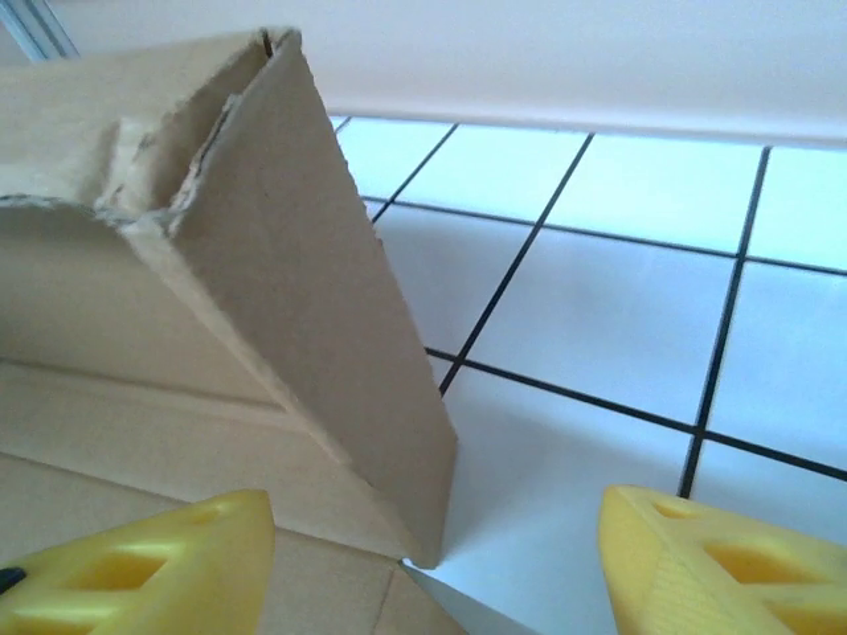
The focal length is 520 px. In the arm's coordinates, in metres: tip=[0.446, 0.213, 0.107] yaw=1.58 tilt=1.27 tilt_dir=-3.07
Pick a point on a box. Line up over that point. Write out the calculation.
Box: at (175, 238)
Spot straight below the gripper: below the image
Error right in the image: about -0.024 m
Error up in the image: about 0.013 m
Image right, in the arm's axes = (cos(yaw), sin(yaw)) = (cos(1.58), sin(1.58)) = (-0.009, 1.000)
Image up, in the arm's axes = (-sin(yaw), cos(yaw)) = (-1.000, -0.009)
Move = error right * image right + error up * image up = -0.024 * (-0.009, 1.000) + 0.013 * (-1.000, -0.009) = (-0.013, -0.024) m
Target = tip + move = (0.446, 0.213) + (-0.013, -0.024) = (0.433, 0.189) m
Length of the move = sqrt((-0.013)^2 + (-0.024)^2) = 0.027 m
Lined up already (within 0.02 m)? 0.027 >= 0.02, so no
